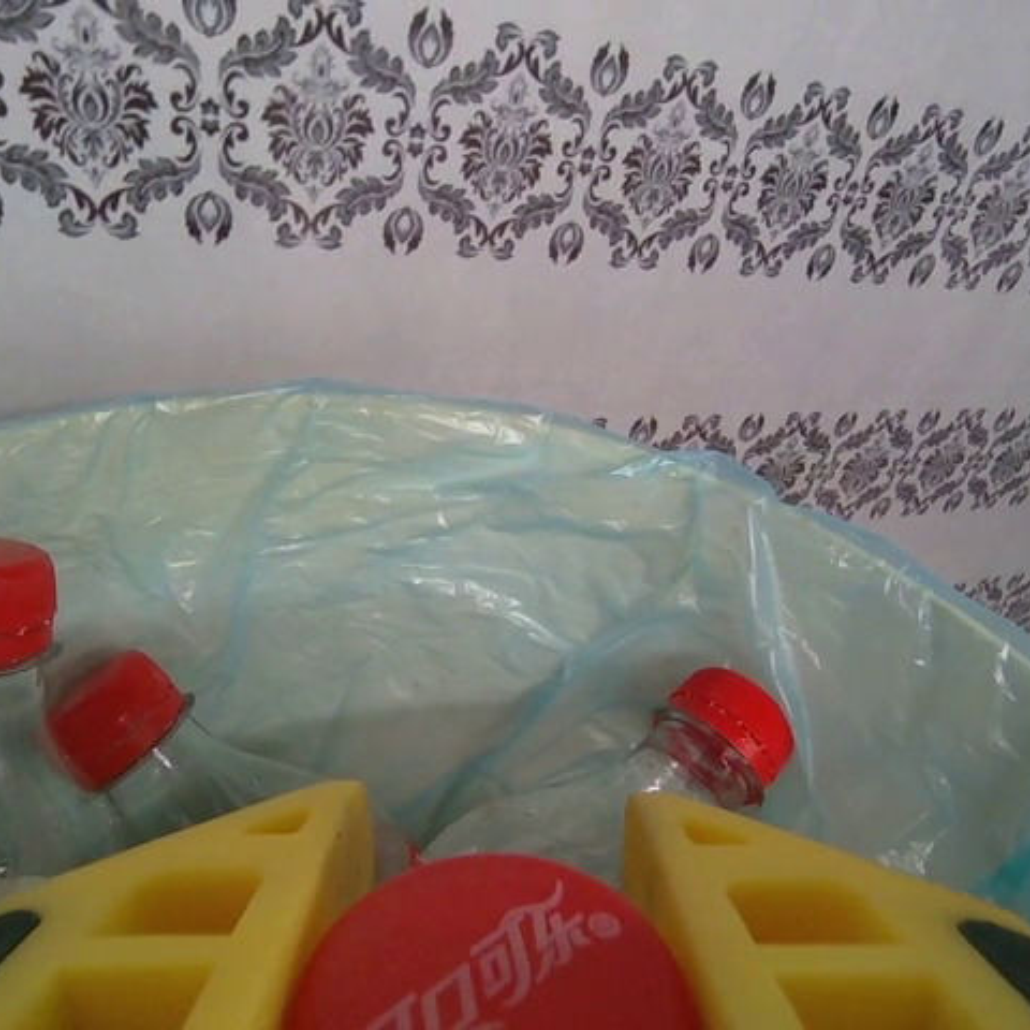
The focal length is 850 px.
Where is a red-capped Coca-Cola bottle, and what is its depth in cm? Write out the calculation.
Pixel: (494, 968)
Edge pixels: (322, 942), (661, 942)
Size in pixels = 661 - 322 = 339 px
Physical size ≈ 2.6 cm
Distance from the camera = focal length * physical size / size in pixels = 850 * 2.6 / 339 = 6.5 cm
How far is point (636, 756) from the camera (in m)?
0.216
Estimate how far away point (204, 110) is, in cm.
22.8
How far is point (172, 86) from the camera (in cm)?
22.2
